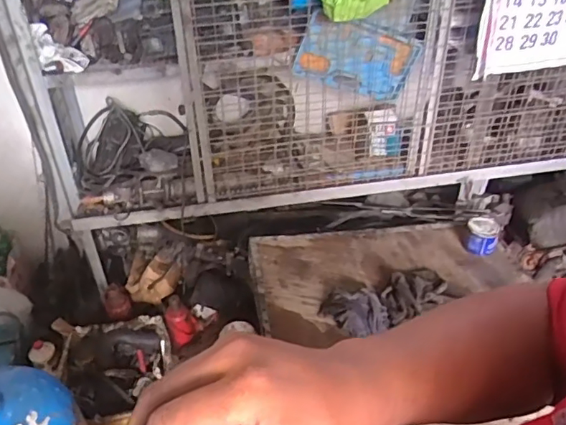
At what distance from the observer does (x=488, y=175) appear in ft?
6.83

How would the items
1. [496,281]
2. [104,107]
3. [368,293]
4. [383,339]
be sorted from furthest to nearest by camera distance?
[104,107] > [496,281] > [368,293] > [383,339]

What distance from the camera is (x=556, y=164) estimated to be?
6.927ft

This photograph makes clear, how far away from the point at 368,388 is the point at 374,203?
1791mm

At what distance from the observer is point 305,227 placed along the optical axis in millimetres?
2136

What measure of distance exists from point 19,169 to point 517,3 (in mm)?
1888

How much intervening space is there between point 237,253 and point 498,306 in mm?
1617

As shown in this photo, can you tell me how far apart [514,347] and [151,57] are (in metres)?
1.40

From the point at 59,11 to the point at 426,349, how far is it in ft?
5.25

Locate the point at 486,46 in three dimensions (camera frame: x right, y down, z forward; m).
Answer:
(0.664, -0.542, 1.734)

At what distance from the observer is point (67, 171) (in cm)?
168.5

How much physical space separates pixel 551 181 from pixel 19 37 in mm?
2024

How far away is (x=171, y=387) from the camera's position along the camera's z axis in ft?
0.92

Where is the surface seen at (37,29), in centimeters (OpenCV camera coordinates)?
(-71.9, -53.7, 149.7)

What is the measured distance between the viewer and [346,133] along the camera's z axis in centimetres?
187.3

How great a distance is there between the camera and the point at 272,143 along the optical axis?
182.6 cm

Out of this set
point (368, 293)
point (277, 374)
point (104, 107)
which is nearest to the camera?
point (277, 374)

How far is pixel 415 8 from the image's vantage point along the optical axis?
1.70 metres

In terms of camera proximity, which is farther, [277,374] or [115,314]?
[115,314]

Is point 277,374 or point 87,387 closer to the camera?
point 277,374

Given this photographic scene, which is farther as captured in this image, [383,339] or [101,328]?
[101,328]

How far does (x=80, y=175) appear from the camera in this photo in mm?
1768

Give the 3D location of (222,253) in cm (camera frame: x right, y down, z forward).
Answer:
(-24.2, 16.1, 205.7)
